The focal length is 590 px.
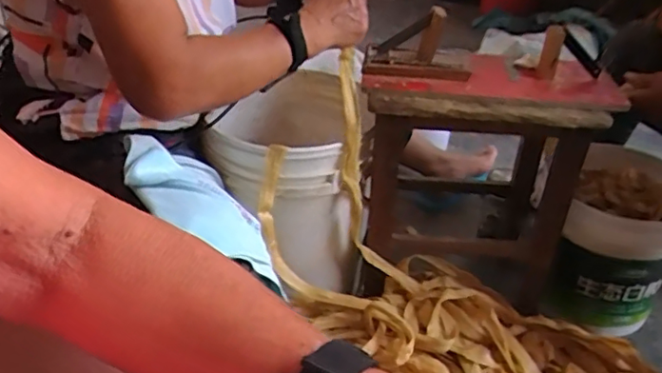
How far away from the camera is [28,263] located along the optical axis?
0.275m

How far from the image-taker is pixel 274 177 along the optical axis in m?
0.866

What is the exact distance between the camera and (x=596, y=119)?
82.8 cm

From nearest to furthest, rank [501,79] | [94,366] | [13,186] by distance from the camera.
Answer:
[13,186]
[501,79]
[94,366]

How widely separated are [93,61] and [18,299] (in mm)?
615

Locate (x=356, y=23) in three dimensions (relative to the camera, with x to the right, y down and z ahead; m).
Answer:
(0.036, -0.233, 0.837)

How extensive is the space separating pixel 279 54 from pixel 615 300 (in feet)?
2.339

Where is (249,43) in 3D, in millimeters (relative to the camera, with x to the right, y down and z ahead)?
(-99, -174, 711)

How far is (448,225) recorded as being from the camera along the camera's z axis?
1.389 metres

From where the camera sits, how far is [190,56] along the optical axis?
67.3 cm

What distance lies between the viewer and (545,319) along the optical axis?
100.1 centimetres

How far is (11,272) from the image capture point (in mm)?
276

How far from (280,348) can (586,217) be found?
0.838 metres

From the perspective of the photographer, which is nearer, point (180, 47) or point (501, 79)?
point (180, 47)

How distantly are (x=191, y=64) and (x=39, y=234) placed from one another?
0.438m

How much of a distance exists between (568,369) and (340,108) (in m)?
0.612

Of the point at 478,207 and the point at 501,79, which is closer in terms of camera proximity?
the point at 501,79

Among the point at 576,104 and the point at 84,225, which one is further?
the point at 576,104

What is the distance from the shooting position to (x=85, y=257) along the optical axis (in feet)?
0.916

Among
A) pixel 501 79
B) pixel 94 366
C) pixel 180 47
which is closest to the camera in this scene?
pixel 180 47

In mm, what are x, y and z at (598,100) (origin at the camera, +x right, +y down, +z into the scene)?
(383, -123, 838)

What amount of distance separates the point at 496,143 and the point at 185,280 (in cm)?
141.0

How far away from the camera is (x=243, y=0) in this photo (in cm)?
113.5
